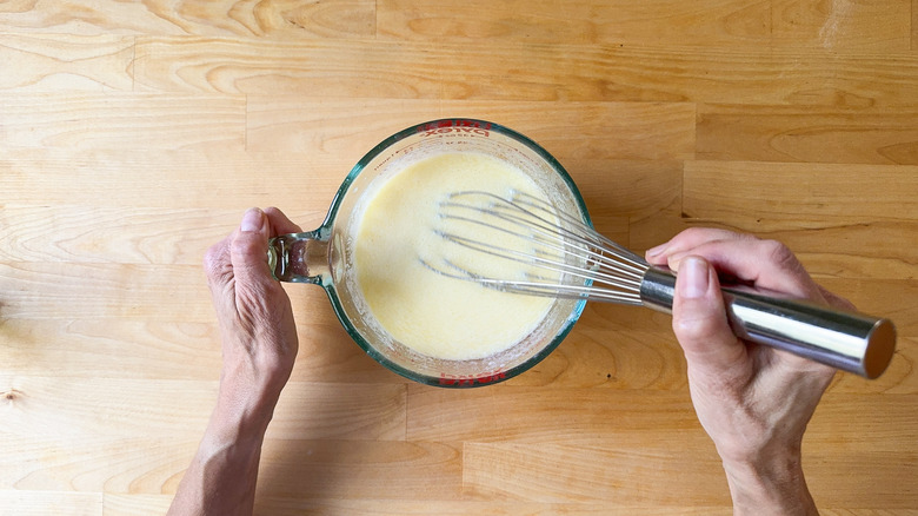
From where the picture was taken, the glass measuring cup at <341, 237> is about 50.7 cm away.
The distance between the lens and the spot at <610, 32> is 55.1 cm.
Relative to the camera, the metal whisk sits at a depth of 46.5 cm.
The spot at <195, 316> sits 54.9 cm from the camera.
